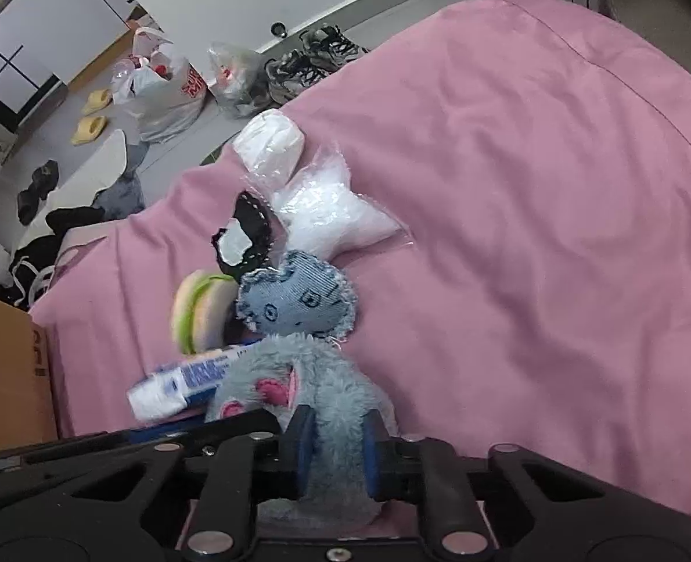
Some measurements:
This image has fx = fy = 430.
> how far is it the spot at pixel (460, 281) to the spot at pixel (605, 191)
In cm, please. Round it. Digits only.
9
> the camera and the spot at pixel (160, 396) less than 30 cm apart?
Yes.
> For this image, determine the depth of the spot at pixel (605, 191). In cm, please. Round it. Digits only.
19
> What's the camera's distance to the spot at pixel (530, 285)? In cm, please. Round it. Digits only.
19
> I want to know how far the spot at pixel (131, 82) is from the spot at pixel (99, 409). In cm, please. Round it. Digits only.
111
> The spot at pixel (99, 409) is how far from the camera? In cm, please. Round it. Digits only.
27
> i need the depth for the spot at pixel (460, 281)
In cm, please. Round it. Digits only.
21
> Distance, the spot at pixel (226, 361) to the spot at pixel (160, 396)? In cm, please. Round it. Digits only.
4
